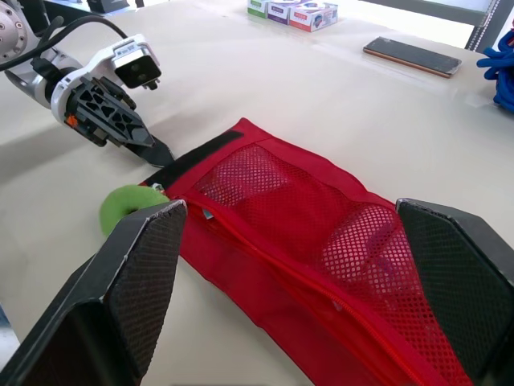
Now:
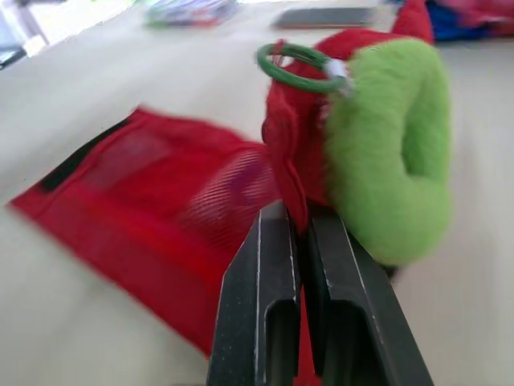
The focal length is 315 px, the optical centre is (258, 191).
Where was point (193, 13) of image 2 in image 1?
[292, 14]
